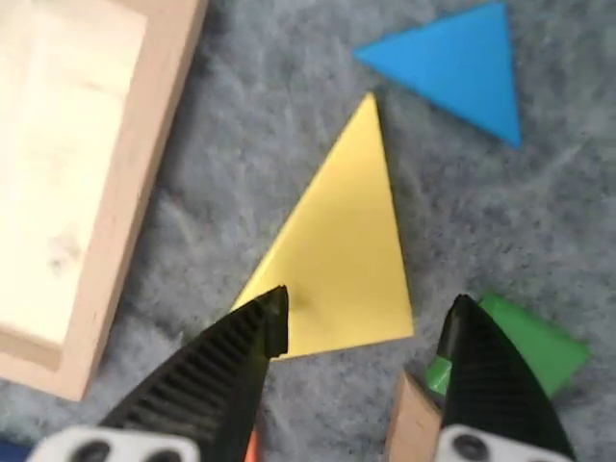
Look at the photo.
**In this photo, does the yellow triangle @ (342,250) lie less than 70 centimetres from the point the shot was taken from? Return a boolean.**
true

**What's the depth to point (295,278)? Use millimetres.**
335 millimetres

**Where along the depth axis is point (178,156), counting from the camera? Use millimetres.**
318 millimetres

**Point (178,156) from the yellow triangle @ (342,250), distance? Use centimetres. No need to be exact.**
14 centimetres

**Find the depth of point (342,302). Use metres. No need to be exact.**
0.34 metres

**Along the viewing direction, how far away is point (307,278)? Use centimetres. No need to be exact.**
33 centimetres

